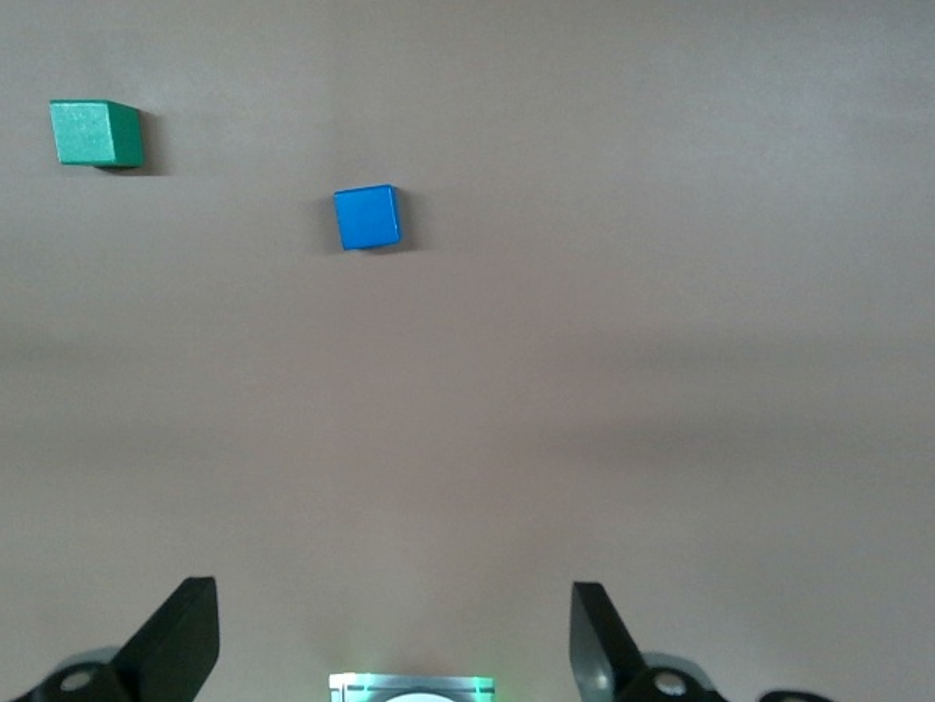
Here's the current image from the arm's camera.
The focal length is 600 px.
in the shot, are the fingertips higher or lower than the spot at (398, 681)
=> higher
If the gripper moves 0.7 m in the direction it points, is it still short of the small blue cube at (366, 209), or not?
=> no
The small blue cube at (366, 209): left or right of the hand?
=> left
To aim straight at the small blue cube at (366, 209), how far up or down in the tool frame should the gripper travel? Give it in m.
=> up: 0.160 m
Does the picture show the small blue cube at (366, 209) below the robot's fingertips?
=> no
